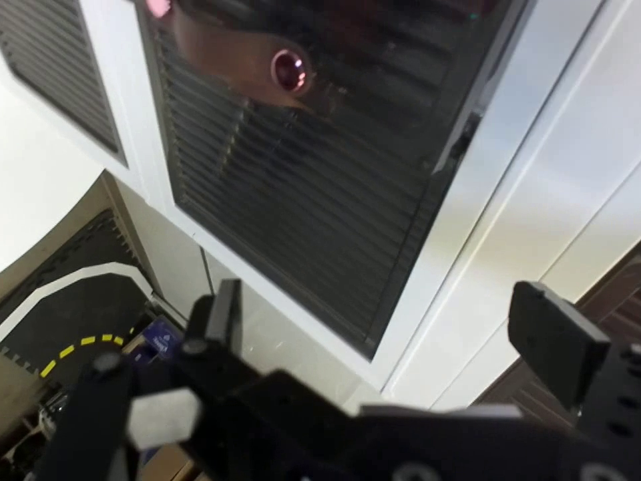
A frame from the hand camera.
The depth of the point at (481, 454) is 89 millimetres.
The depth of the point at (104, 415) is 88 millimetres.
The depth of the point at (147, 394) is 104 millimetres.
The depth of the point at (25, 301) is 1614 millimetres.
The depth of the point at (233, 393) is 93 millimetres.
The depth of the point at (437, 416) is 99 millimetres.
